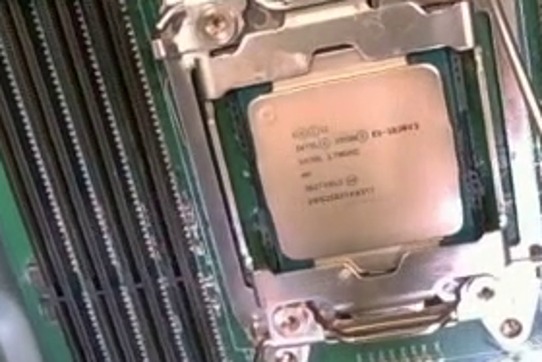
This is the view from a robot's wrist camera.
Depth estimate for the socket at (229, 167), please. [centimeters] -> 17.5 cm
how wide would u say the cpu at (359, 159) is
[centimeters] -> 4.3 cm
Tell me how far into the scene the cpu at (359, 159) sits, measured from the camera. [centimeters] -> 16.6 cm
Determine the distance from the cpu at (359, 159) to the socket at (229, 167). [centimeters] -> 3.1 cm
